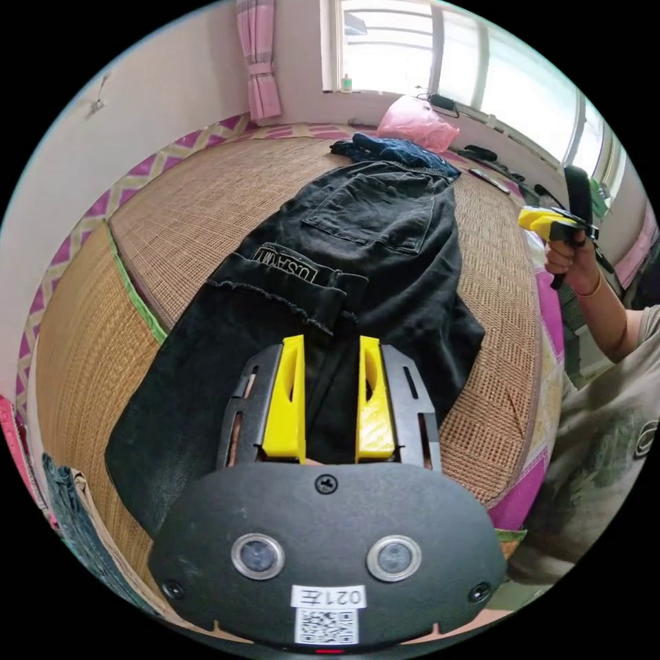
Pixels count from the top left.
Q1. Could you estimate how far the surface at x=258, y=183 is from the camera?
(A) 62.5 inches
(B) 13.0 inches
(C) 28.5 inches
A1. (B)

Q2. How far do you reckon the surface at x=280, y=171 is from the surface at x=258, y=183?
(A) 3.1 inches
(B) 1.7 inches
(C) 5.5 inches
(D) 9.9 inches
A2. (A)

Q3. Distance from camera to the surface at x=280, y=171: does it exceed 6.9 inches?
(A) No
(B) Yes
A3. (B)

